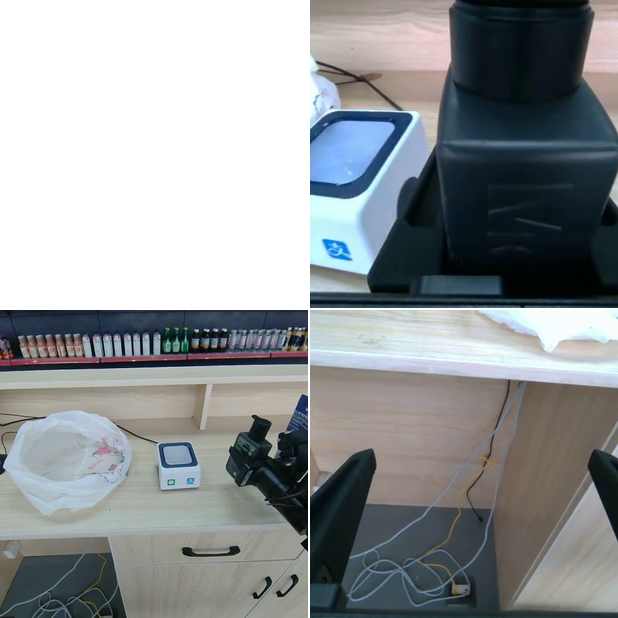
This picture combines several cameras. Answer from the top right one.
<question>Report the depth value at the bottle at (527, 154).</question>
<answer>About 5.4 cm.</answer>
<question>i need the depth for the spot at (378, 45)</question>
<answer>About 55.1 cm.</answer>
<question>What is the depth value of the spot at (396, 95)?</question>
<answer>About 46.0 cm.</answer>
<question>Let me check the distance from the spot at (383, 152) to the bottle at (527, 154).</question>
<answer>About 16.1 cm.</answer>
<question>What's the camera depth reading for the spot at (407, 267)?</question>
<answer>About 6.9 cm.</answer>
